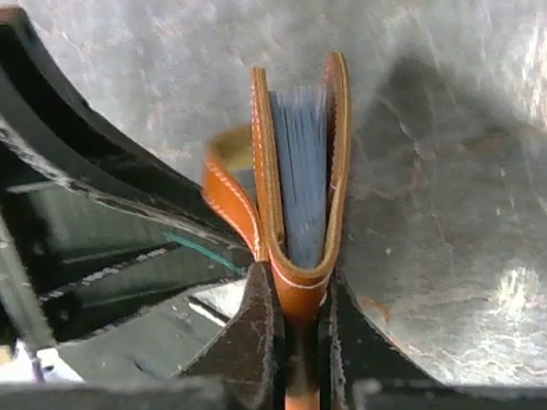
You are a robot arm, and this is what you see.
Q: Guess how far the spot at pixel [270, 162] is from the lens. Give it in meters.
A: 0.130
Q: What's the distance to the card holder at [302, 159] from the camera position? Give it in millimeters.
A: 129
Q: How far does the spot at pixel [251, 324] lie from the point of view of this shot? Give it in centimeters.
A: 10.2
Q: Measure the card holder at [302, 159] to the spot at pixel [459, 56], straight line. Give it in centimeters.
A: 6.4
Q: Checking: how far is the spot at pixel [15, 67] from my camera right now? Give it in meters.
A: 0.185
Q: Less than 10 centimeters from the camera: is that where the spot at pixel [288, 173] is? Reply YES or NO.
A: NO
